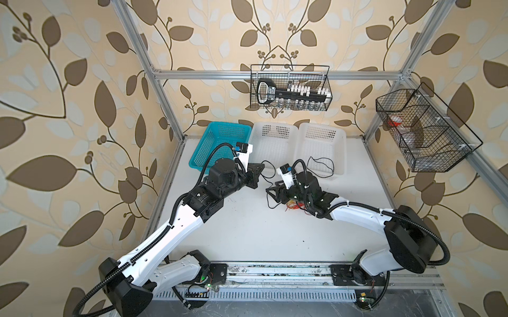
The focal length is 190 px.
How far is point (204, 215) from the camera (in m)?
0.490
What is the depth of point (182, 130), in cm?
124.3
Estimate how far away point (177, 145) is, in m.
1.251
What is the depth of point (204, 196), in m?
0.506
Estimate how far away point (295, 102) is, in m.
0.882
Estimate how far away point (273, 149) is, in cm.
116.5
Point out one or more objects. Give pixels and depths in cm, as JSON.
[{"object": "aluminium frame", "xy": [164, 97], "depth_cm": 102.8}, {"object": "back black wire basket", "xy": [273, 87], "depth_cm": 83.4}, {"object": "black tool with vials", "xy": [297, 96], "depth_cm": 83.8}]
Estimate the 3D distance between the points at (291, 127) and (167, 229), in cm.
87.4
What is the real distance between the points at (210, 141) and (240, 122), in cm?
21.3
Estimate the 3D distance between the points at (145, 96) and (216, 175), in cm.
68.6
